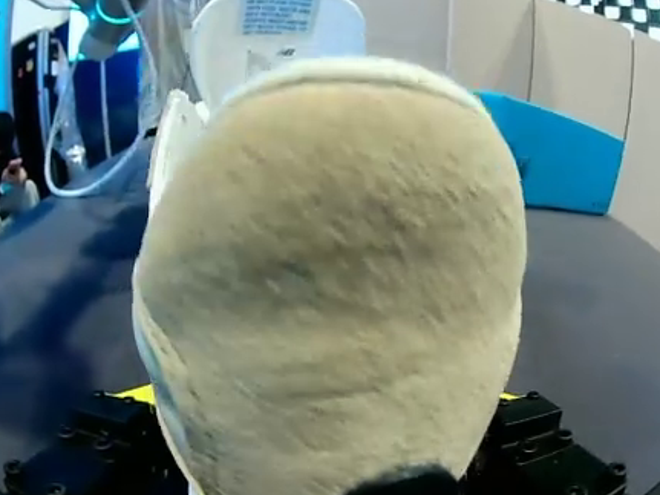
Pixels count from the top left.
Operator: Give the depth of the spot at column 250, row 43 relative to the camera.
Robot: 119 millimeters
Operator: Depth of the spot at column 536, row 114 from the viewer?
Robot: 325 millimeters
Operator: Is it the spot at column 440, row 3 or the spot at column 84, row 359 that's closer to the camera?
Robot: The spot at column 84, row 359
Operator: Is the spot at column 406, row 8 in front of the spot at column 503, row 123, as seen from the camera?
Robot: No
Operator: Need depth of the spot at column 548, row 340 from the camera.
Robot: 163 millimeters
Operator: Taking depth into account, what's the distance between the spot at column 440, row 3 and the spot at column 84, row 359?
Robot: 2050 millimeters
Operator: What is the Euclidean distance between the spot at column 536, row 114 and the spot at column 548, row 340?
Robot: 308 millimeters
